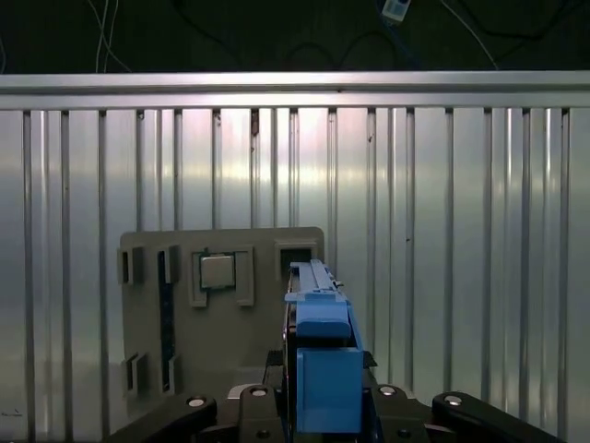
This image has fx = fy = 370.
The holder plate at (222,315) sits 37 cm from the camera.
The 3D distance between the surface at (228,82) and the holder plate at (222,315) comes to 24 cm.
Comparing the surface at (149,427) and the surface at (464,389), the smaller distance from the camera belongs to the surface at (149,427).
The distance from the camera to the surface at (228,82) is 38 cm.
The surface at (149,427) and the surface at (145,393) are 32 cm apart.
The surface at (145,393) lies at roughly 37 cm from the camera.
